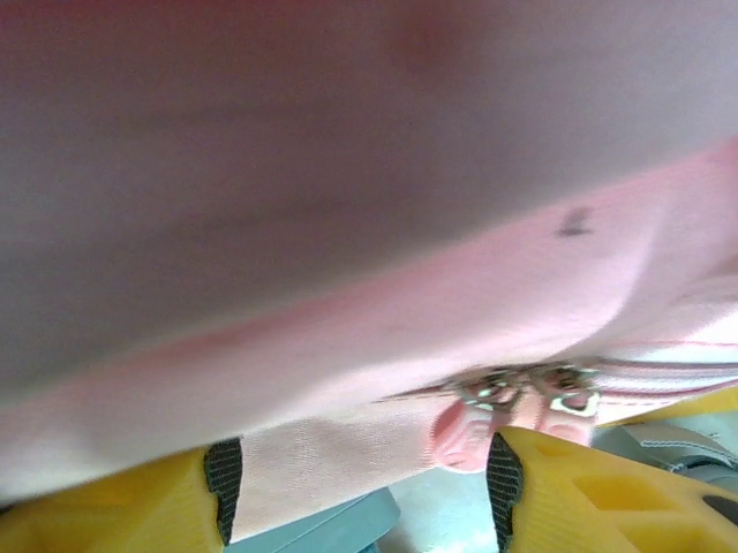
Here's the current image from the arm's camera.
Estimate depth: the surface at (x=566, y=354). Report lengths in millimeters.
96 mm
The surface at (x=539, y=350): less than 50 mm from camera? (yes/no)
no
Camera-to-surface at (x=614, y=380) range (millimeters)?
103 mm
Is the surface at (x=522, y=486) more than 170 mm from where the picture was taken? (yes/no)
no
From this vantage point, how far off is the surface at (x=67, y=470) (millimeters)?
68 mm
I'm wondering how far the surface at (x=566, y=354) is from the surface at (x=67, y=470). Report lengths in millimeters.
93 mm
